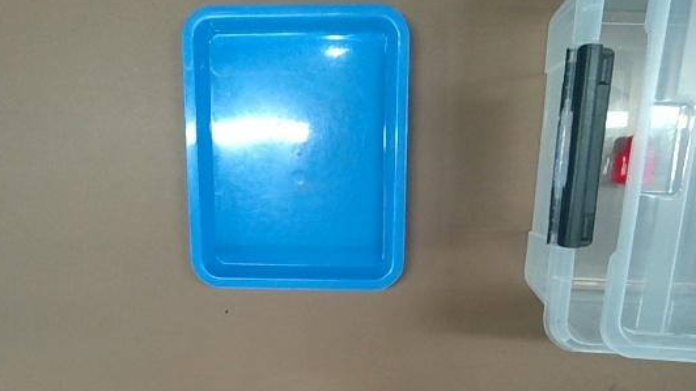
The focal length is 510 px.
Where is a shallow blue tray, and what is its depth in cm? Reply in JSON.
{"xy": [297, 89], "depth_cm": 61.9}
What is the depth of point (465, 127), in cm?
62.0
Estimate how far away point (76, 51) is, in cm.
62.2
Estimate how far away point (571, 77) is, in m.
0.450
